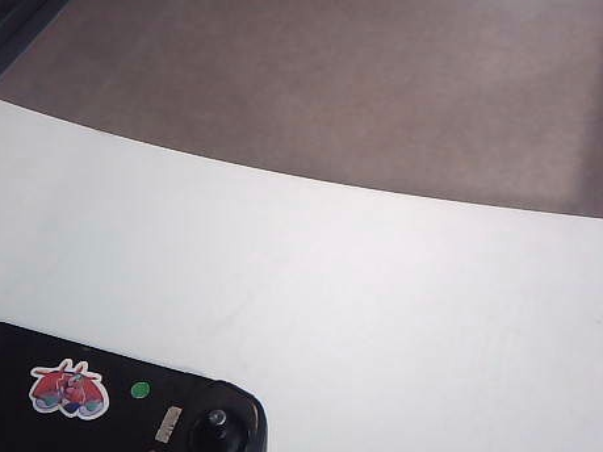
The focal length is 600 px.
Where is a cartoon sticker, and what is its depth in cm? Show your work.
Pixel: (70, 389)
Opposite edges: (65, 413), (73, 365)
Apparent span = sqrt((73 - 65)^2 + (413 - 365)^2) = 49 px
Physical span: about 2.7 cm
Distance = focal length * physical span / apparent span = 600 * 2.7 / 49 = 33.1 cm
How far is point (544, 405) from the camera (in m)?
0.321
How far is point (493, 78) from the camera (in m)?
1.500
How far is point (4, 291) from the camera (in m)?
0.398
